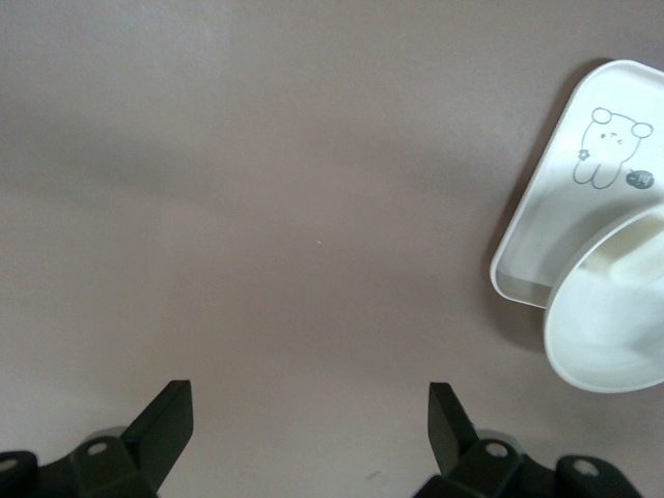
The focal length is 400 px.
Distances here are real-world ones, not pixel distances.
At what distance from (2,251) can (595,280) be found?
55.9cm

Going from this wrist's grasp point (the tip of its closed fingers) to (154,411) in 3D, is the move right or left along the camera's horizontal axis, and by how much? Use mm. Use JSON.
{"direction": "left", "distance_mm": 46}

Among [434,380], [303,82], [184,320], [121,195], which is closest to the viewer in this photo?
[303,82]

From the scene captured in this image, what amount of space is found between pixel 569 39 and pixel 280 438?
0.477 meters

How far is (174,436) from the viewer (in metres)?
0.135

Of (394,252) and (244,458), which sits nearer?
(394,252)

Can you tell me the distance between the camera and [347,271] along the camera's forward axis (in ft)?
1.255

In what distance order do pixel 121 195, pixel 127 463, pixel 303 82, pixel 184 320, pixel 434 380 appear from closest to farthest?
pixel 127 463 < pixel 303 82 < pixel 121 195 < pixel 184 320 < pixel 434 380

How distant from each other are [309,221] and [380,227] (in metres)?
0.064

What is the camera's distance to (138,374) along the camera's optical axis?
16.28 inches

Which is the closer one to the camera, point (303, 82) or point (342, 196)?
point (303, 82)

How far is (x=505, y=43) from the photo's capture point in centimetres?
31.5

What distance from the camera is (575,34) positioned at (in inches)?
12.42

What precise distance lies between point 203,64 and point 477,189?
0.822 feet

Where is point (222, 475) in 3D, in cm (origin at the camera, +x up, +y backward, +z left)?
(-26.5, -47.6, 13.5)

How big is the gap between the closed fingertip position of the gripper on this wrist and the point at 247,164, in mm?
231

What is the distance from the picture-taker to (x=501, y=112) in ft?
1.099

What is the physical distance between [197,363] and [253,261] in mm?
131

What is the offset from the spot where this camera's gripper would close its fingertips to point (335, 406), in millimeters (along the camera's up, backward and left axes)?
(-107, -281, -11)

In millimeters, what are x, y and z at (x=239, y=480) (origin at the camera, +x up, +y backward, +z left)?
(-274, -481, 116)

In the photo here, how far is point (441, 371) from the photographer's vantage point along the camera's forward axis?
0.436m

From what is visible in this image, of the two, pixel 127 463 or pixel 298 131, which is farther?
pixel 298 131

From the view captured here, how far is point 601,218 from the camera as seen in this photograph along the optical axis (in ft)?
1.231

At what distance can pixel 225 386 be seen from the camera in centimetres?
42.6

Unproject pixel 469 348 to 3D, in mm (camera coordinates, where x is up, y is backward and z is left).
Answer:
(-100, -426, -142)

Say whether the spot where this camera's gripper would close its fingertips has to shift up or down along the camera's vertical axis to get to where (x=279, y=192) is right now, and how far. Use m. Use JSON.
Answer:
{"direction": "up", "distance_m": 0.115}

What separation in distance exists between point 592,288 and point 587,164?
130 mm
